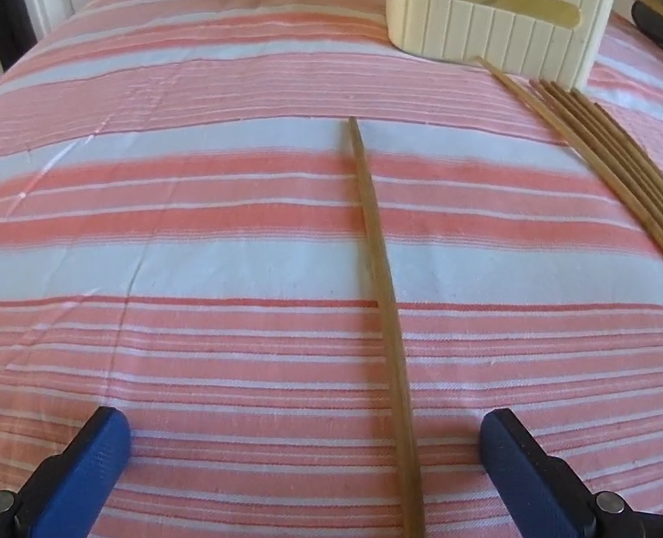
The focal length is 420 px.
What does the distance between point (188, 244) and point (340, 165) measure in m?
0.073

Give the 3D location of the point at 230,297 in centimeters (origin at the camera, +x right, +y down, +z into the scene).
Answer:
(-3.2, 0.9, 13.1)

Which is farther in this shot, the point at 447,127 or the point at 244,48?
the point at 244,48

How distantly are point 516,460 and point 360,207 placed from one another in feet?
0.351

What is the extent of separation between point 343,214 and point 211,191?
0.177 ft

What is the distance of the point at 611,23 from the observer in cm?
47.5

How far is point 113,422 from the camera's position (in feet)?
0.297

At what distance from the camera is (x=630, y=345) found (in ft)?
0.413

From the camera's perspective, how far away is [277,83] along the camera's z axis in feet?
0.721

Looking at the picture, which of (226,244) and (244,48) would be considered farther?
(244,48)

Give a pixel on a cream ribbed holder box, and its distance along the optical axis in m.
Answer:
[502,5], 0.218 m

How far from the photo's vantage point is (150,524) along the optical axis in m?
0.085

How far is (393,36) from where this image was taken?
26.4cm

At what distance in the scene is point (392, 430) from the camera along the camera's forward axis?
0.107 meters

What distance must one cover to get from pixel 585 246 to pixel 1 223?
26.2 cm

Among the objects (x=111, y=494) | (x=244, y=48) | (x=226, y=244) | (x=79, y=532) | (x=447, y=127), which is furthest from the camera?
(x=244, y=48)

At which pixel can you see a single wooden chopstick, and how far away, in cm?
(394,356), 12.2 cm

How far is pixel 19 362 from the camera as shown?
0.110 metres

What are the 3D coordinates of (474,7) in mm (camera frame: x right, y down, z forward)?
(96, -172, 223)
